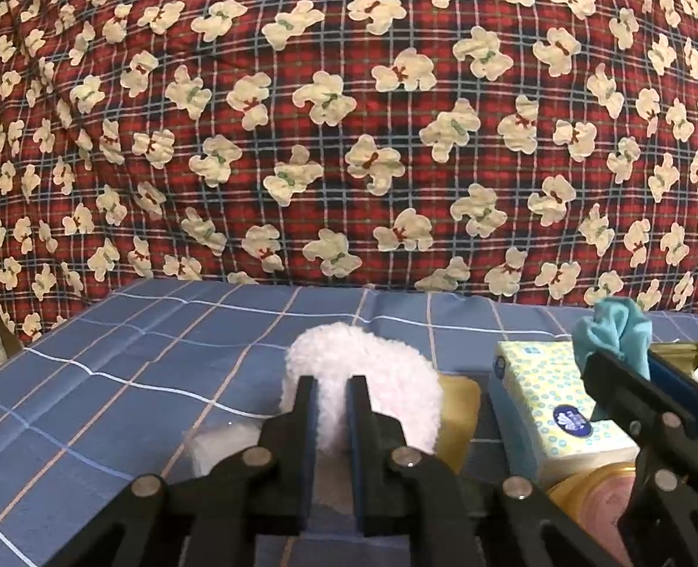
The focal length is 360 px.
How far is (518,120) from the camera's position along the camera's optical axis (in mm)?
383

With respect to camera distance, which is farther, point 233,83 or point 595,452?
point 233,83

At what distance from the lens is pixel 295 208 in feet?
1.474

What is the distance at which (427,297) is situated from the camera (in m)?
0.466

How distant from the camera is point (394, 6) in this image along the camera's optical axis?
346 mm

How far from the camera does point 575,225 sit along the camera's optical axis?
16.99 inches

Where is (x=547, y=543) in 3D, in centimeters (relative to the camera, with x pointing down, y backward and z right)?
(5.2, -5.0, 4.1)

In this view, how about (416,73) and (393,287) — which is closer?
(416,73)

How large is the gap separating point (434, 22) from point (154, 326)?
49.6cm

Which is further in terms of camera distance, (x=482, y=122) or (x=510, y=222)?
(x=510, y=222)

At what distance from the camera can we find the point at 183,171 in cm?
44.0

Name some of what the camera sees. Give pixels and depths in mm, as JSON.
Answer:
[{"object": "fluffy pale pink puff", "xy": [384, 371], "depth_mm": 136}, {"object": "blue checked tablecloth", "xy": [119, 364], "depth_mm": 289}]

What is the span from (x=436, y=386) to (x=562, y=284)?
435 mm

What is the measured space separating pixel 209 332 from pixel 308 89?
309 millimetres

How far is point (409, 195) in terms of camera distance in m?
0.435

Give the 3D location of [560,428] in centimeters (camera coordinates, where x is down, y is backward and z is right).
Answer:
(8.0, -16.4, 11.9)

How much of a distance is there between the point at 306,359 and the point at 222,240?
403 millimetres

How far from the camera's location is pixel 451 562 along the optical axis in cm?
4.5
